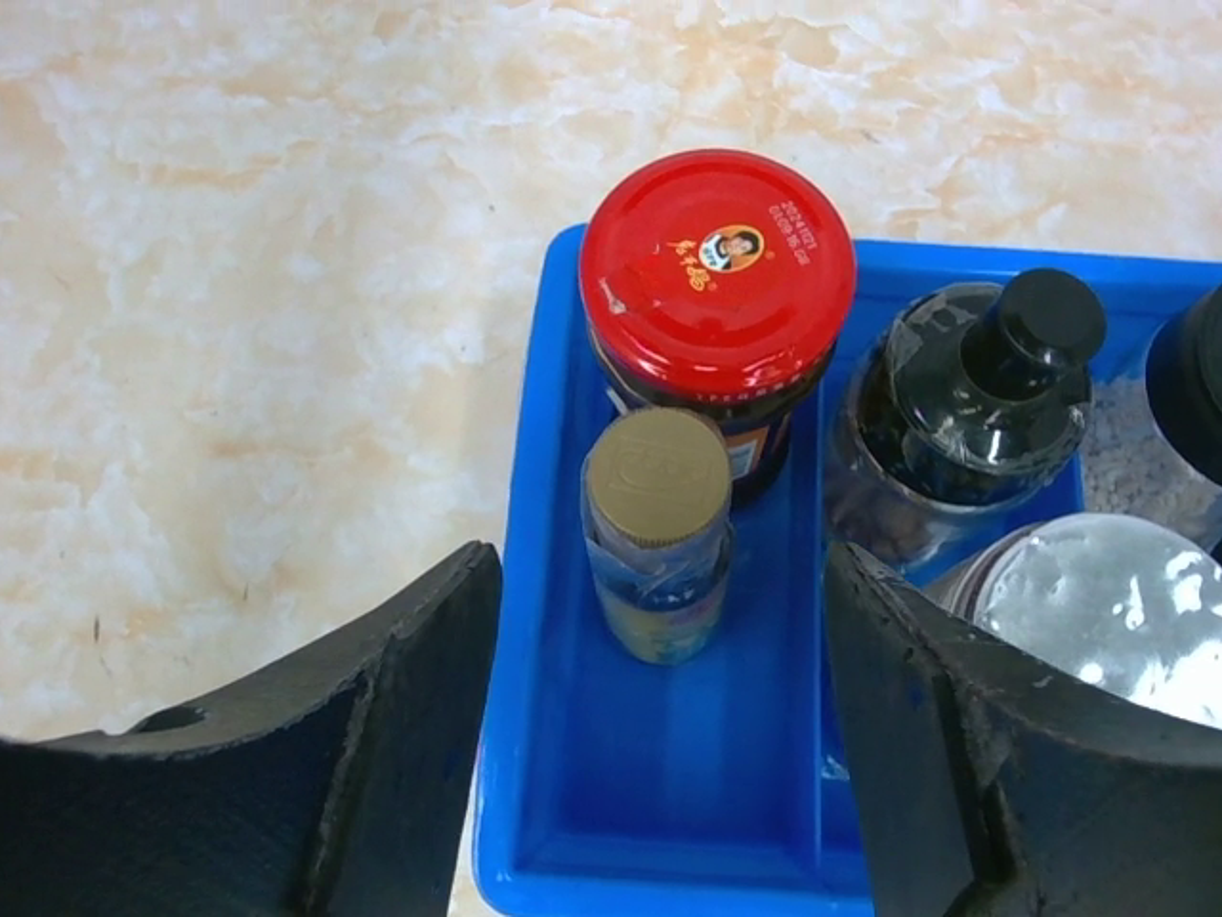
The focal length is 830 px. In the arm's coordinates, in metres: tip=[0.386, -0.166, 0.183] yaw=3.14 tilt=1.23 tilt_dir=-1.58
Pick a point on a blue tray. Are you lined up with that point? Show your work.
Blue tray: at (665, 801)
Spot straight below the gripper: (651, 643)
Error right in the image ≈ 0.006 m
Error up in the image ≈ -0.046 m
Image right, in the arm's axes = (cos(yaw), sin(yaw)) = (cos(3.14), sin(3.14)) = (-1.000, 0.002)
Image up, in the arm's axes = (-sin(yaw), cos(yaw)) = (-0.002, -1.000)
Move = error right * image right + error up * image up = 0.006 * (-1.000, 0.002) + (-0.046) * (-0.002, -1.000) = (-0.006, 0.046) m
Goal = tip + move = (0.386, -0.166) + (-0.006, 0.046) = (0.380, -0.120) m
Length of the move = sqrt((-0.006)^2 + 0.046^2) = 0.046 m
Lined up (within 0.02 m)? 0.046 >= 0.02, so no
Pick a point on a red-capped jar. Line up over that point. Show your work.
Red-capped jar: at (715, 262)
Spot straight below the gripper: (651, 643)
Error right in the image ≈ 0.014 m
Error up in the image ≈ 0.076 m
Image right, in the arm's axes = (cos(yaw), sin(yaw)) = (cos(3.14), sin(3.14)) = (-1.000, 0.002)
Image up, in the arm's axes = (-sin(yaw), cos(yaw)) = (-0.002, -1.000)
Move = error right * image right + error up * image up = 0.014 * (-1.000, 0.002) + 0.076 * (-0.002, -1.000) = (-0.014, -0.076) m
Goal = tip + move = (0.386, -0.166) + (-0.014, -0.076) = (0.372, -0.242) m
Length of the move = sqrt((-0.014)^2 + (-0.076)^2) = 0.077 m
Lined up to begin with (within 0.02 m)? 0.077 >= 0.02, so no
